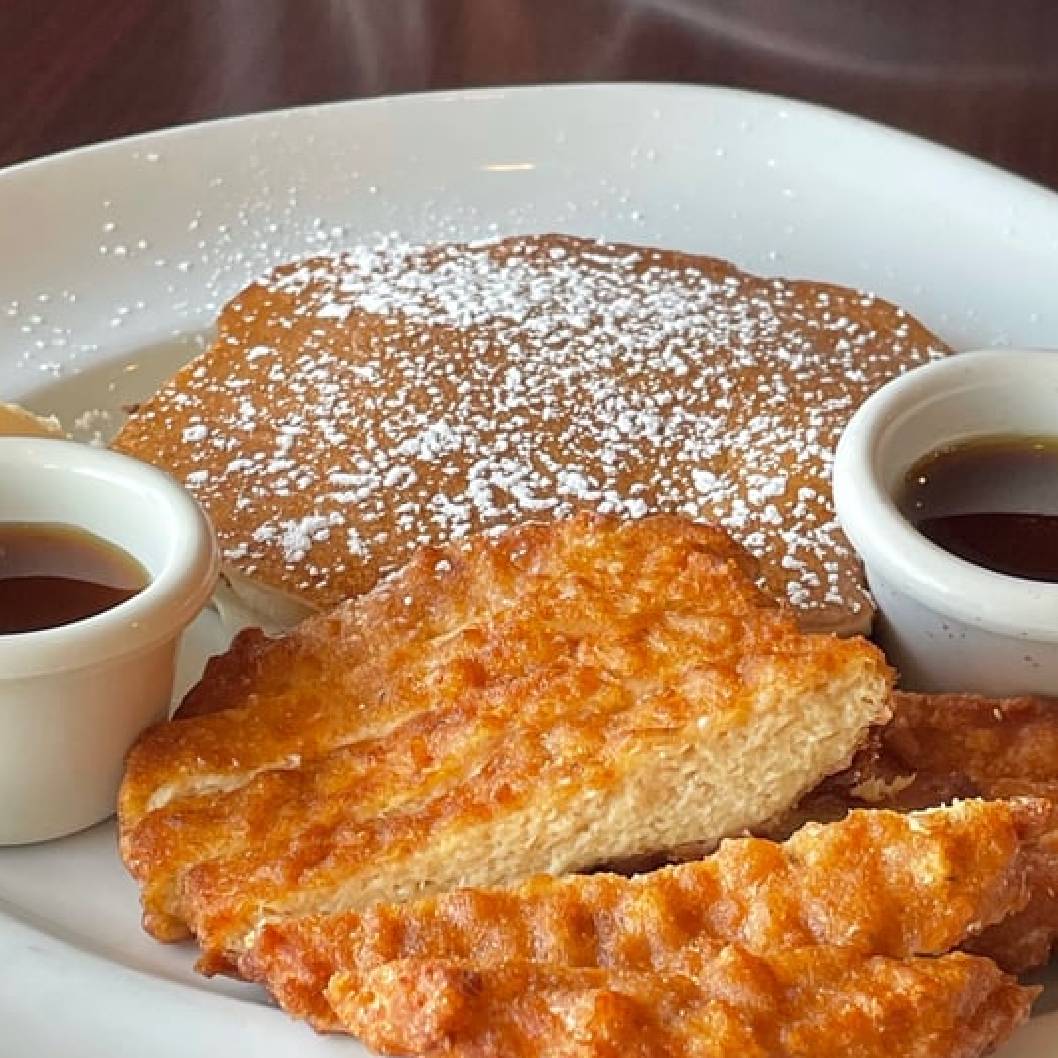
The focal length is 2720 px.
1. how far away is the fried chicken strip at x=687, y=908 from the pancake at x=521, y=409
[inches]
5.3 inches
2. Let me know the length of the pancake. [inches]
5.7 inches
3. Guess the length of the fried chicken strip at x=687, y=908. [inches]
4.1 inches
